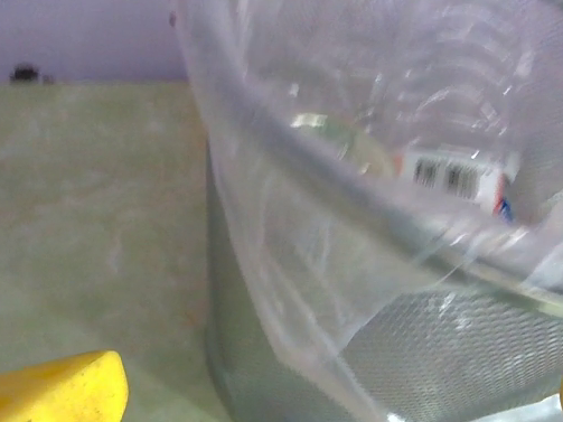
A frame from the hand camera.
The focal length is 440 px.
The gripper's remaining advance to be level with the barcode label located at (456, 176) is 4.4 inches.
